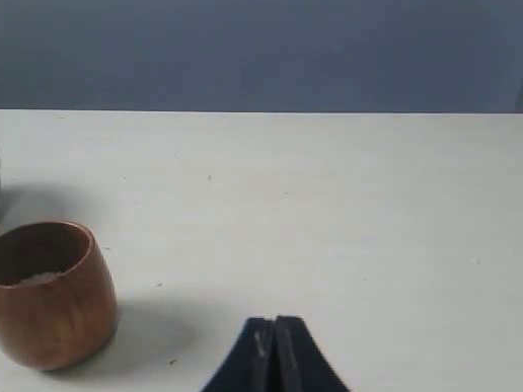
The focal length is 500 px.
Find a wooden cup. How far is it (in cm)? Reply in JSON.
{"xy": [48, 293], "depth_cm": 28.0}
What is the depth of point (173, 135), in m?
0.61
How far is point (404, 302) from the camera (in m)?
0.37
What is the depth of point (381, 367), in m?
0.32
